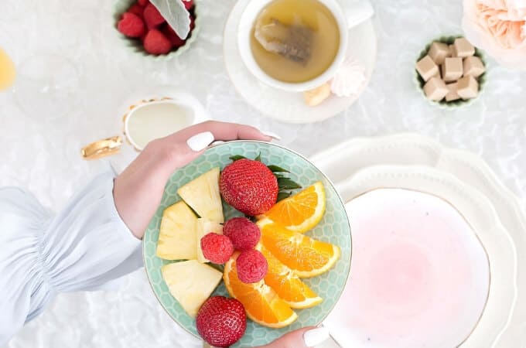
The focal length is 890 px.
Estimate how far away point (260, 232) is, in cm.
69.7
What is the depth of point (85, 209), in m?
0.740
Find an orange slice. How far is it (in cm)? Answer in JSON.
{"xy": [298, 250], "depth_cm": 70.2}
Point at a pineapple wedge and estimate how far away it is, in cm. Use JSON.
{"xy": [190, 283], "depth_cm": 70.8}
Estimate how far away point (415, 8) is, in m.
0.822
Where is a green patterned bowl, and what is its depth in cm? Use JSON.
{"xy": [443, 101], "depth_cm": 80.7}
